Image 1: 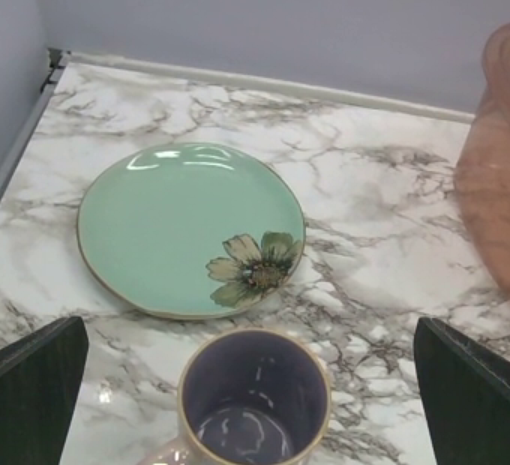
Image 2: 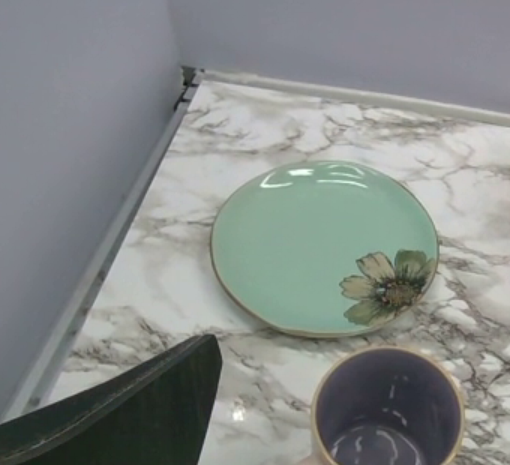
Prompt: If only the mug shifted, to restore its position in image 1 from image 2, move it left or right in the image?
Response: left

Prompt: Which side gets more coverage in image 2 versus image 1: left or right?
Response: left

